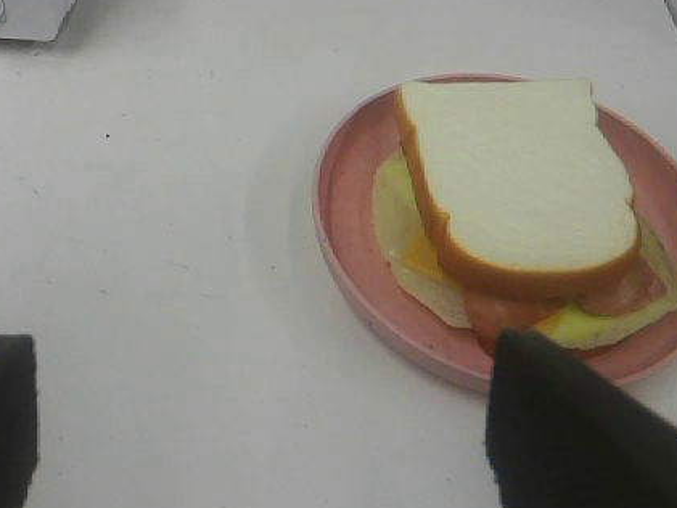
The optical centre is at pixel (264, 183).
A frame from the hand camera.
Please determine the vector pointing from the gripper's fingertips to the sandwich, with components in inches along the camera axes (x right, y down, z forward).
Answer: (4.6, -0.4, 10.3)
